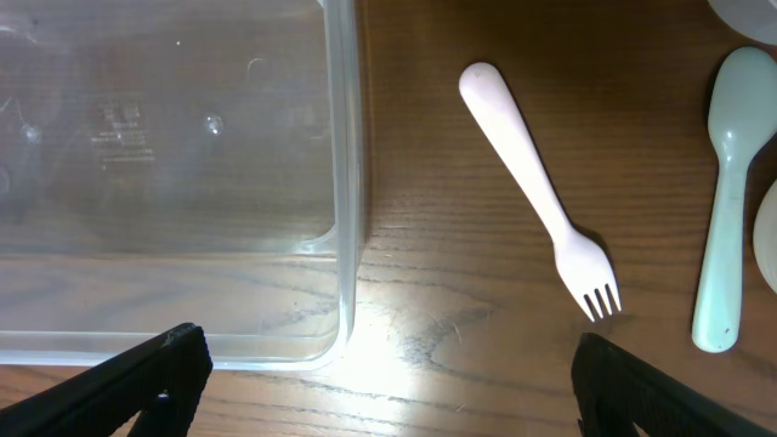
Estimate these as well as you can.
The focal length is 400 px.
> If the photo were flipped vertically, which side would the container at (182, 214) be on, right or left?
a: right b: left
b
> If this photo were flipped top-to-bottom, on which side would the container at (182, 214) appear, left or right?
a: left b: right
a
